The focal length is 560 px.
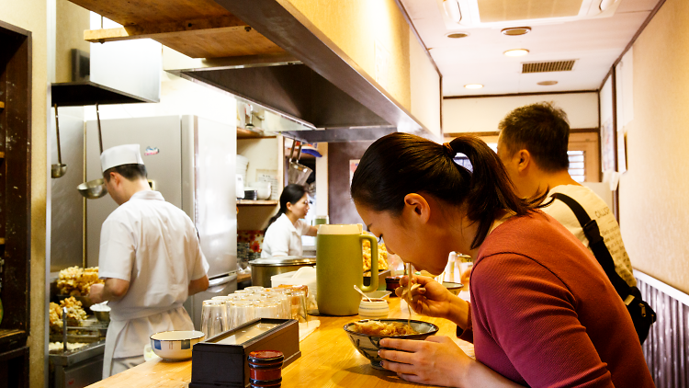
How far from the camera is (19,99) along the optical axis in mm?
2648

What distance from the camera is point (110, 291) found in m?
2.91

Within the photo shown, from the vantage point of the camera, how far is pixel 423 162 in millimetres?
1125

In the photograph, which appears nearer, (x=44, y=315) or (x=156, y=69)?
(x=44, y=315)

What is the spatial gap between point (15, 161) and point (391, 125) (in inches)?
83.7

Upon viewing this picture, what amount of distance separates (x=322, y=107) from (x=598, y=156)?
14.6 ft

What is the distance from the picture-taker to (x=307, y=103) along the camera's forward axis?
10.2ft

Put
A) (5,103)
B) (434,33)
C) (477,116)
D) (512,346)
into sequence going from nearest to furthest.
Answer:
(512,346) < (5,103) < (434,33) < (477,116)

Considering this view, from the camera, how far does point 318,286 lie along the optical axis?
2.03m

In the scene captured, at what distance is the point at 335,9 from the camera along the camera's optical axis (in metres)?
2.10

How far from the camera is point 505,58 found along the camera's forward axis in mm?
5000

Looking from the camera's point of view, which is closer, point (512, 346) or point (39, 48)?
point (512, 346)

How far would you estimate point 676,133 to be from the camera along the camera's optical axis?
3.29 metres

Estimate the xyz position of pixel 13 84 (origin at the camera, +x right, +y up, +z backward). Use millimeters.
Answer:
(-1585, 525, -2658)

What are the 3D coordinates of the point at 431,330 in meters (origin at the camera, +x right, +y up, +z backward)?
(0.22, -0.35, -1.42)

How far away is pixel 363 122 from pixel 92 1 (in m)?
2.00

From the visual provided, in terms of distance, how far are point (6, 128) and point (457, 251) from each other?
242cm

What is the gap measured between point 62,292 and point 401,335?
9.74 ft

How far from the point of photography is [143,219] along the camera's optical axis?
306cm

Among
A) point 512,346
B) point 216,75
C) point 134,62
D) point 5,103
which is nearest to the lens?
point 512,346

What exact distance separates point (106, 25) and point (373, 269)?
2230mm

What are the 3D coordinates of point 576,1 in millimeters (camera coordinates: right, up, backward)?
(1325, 1099, -3174)

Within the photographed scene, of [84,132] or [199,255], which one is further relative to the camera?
[84,132]
